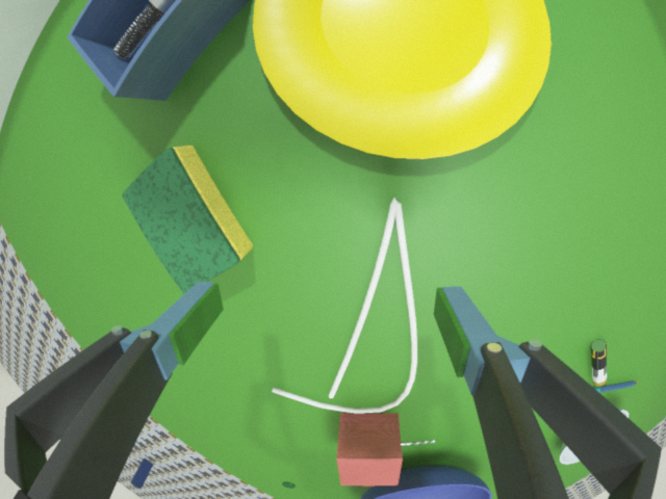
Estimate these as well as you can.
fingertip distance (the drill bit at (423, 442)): 10 inches
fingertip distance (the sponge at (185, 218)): 5 inches
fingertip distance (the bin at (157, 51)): 7 inches
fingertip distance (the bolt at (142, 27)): 9 inches
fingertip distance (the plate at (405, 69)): 6 inches
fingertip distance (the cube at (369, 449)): 7 inches
